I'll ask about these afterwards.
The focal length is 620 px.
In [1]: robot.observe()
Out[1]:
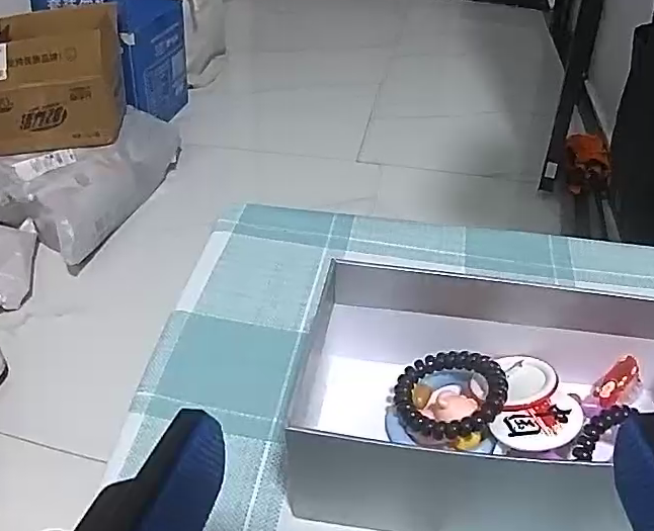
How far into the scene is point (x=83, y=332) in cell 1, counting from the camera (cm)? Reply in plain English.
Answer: In camera coordinates, point (x=83, y=332) in cell 1 has a depth of 92.0 centimetres.
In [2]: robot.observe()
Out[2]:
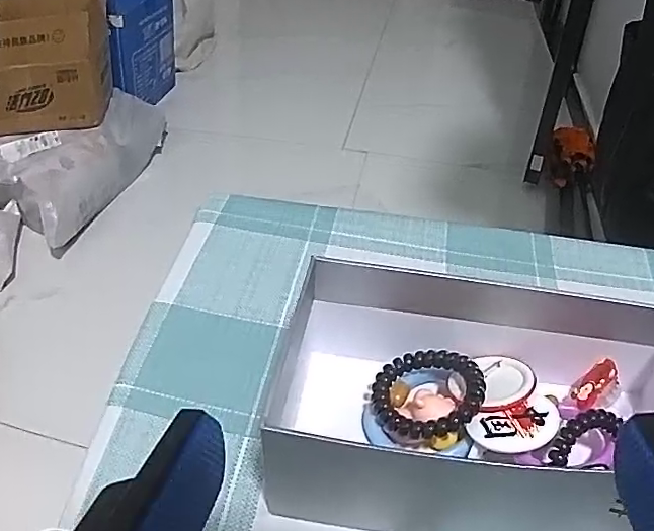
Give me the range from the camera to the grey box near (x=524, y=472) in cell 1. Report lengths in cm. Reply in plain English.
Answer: The camera sees the grey box near (x=524, y=472) in cell 1 at a depth of 20.1 centimetres.
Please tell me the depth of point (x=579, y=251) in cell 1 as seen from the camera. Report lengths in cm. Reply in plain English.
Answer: The z-distance from the camera to point (x=579, y=251) in cell 1 is 39.4 centimetres.
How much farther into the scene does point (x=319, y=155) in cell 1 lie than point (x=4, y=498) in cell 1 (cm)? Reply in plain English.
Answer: Point (x=319, y=155) in cell 1 is farther from the camera than point (x=4, y=498) in cell 1 by 64.3 centimetres.
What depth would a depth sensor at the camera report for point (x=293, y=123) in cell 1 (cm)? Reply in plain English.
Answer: From where the picture was taken, point (x=293, y=123) in cell 1 is about 144.8 centimetres away.
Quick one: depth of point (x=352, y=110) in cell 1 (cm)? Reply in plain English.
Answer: The distance from the camera to point (x=352, y=110) in cell 1 is 150.1 centimetres.
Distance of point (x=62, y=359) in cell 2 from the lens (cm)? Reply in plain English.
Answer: Measured from the camera, point (x=62, y=359) in cell 2 is 84.7 centimetres away.
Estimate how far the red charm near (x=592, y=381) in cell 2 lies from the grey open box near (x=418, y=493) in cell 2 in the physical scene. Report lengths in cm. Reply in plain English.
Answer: The actual distance between the grey open box near (x=418, y=493) in cell 2 and the red charm near (x=592, y=381) in cell 2 is close to 12.0 centimetres.
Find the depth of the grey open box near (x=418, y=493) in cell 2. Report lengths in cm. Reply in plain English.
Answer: From the lens, the grey open box near (x=418, y=493) in cell 2 is about 21.8 centimetres away.
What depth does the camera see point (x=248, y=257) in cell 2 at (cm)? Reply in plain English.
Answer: From the lens, point (x=248, y=257) in cell 2 is about 37.4 centimetres away.
